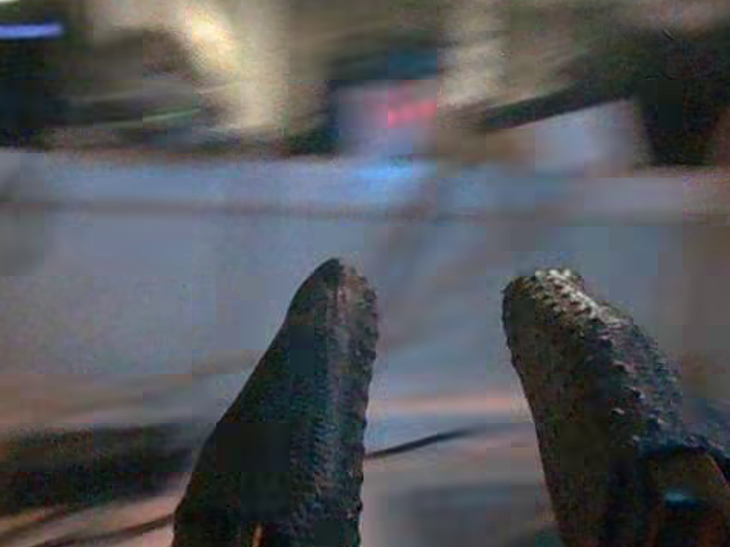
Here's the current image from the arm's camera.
1. Camera distance of the spot at x=559, y=465?
7.6cm, roughly.
2. If I'm looking through this camera, how far away is the spot at x=447, y=187?
I'd estimate 45.8cm.
3. What's the depth to the spot at x=624, y=382?
About 6.7cm.
4. At what distance from the camera does the spot at x=585, y=396 appear?
I'd say 7.0cm.
